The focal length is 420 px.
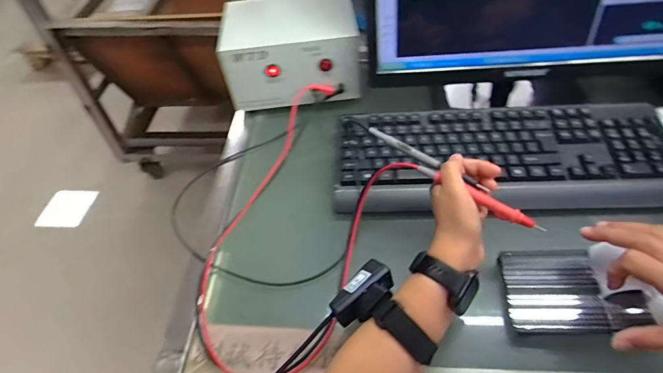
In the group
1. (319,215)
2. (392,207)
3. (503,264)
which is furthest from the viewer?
(319,215)

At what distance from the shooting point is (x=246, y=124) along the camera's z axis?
700mm

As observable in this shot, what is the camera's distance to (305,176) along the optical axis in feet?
2.25

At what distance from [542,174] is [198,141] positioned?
4.186 ft

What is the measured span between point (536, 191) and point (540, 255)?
0.323ft

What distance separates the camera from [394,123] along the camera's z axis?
1.946 feet

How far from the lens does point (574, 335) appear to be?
0.40 meters

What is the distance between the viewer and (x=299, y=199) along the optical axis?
0.67 m

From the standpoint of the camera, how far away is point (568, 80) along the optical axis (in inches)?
25.22

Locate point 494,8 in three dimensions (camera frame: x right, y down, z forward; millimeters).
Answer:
(327, -356, 829)

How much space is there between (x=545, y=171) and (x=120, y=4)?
2.14m

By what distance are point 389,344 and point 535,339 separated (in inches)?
6.09

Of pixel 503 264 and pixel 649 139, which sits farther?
pixel 649 139

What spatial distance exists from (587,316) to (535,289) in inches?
2.03

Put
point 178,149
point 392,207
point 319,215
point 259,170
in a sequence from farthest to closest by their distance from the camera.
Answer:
point 178,149 > point 319,215 > point 259,170 > point 392,207

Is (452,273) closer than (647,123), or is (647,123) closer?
(452,273)

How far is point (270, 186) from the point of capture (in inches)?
26.13

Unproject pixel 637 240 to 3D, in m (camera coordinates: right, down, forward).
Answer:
(0.276, 0.049, 0.370)

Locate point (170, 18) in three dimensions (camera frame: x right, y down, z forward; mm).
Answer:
(-467, -486, 1215)

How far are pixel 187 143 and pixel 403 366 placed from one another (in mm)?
1361

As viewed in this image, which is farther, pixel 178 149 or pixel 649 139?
pixel 178 149

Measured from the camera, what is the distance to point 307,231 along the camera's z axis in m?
0.69

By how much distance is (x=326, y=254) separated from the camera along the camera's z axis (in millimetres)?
708
